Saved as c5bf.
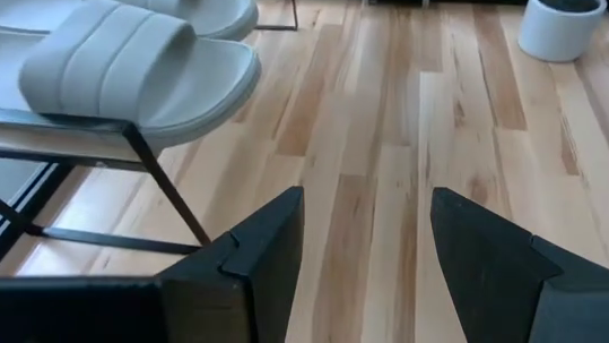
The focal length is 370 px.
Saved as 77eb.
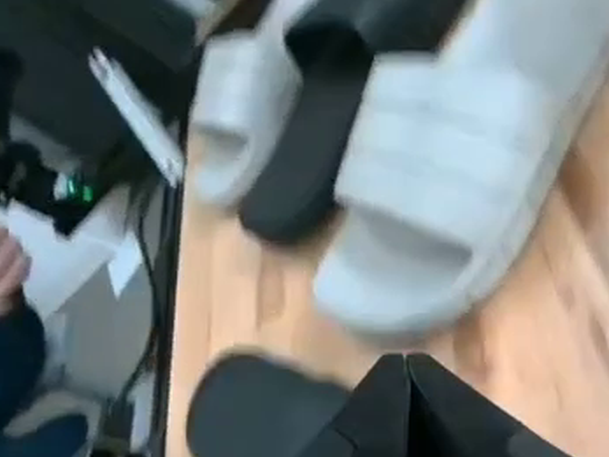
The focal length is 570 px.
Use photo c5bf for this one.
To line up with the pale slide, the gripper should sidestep left.
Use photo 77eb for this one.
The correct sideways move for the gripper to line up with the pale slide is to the right.
